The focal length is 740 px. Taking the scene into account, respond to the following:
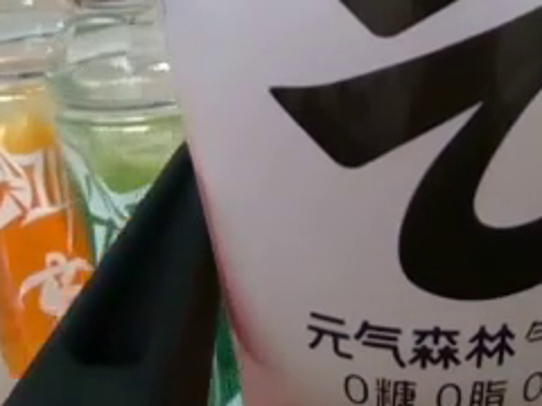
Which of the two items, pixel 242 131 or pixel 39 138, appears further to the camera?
pixel 39 138

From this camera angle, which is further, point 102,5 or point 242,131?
point 102,5

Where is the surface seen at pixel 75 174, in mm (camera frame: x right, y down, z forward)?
(-65, -10, 262)

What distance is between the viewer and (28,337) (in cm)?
33.5

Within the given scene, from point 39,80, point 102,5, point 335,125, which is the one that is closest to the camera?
point 335,125

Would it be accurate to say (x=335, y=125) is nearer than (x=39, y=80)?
Yes

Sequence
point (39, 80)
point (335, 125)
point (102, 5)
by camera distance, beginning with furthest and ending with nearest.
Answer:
1. point (39, 80)
2. point (102, 5)
3. point (335, 125)

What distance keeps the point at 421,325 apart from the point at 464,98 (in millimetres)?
27

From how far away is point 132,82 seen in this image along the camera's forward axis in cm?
24.0

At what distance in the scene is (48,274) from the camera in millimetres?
326

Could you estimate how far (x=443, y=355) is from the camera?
81 mm

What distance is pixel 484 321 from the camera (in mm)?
78

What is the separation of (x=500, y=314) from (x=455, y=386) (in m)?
0.011

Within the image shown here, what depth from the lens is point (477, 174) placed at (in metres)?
0.070

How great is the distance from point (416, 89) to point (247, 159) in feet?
0.067

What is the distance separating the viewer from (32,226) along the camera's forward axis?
0.318m

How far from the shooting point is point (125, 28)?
9.44 inches

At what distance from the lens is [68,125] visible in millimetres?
254

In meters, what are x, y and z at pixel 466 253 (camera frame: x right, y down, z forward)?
(0.020, 0.005, 0.074)

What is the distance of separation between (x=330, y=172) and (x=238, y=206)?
14 millimetres

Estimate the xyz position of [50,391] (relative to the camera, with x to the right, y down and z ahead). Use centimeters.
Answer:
(-2.1, 1.9, 7.8)

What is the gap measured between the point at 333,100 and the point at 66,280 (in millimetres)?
278

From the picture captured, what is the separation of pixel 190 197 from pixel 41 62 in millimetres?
210
